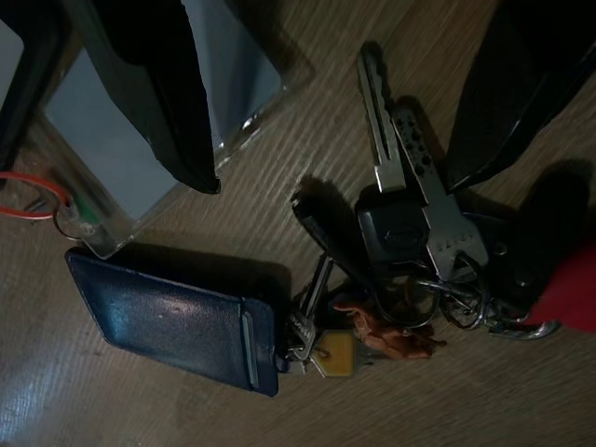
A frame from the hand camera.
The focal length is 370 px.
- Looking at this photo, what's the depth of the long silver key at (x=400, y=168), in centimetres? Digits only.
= 12.4
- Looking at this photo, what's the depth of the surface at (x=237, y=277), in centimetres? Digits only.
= 18.0
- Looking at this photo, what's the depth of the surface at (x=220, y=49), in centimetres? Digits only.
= 11.6
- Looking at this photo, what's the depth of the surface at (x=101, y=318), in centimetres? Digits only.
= 21.3
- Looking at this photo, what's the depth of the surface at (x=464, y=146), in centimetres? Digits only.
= 9.3
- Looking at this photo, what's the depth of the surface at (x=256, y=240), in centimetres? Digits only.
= 16.4
